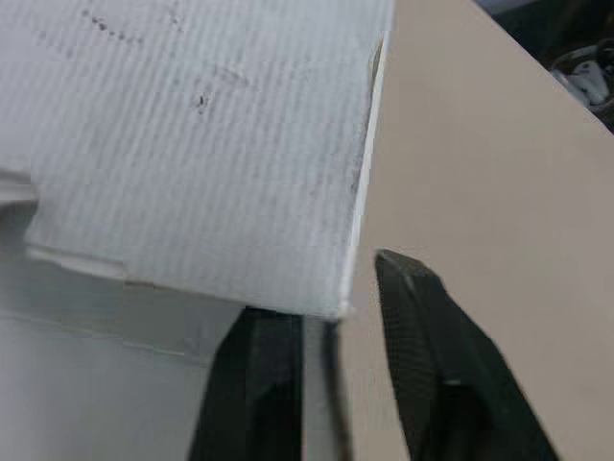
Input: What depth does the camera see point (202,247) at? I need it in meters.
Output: 0.071 meters
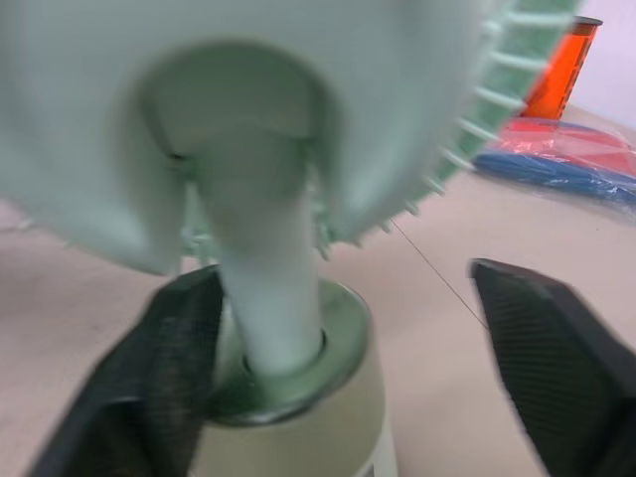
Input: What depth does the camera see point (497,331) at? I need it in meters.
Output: 0.087 meters
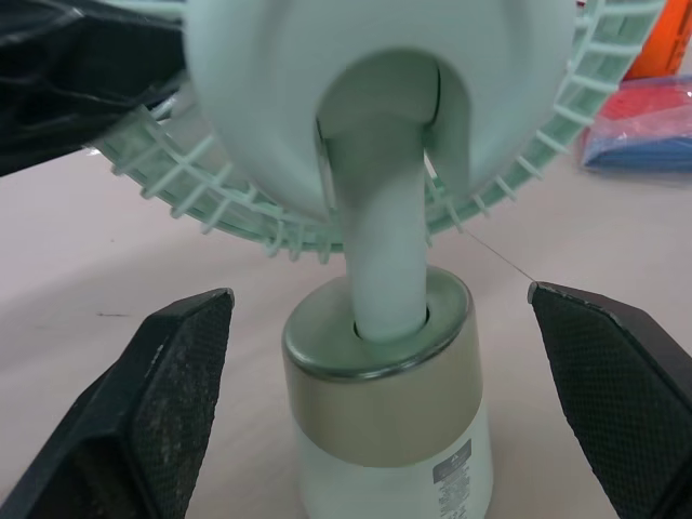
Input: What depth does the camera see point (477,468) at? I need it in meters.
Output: 0.132 meters
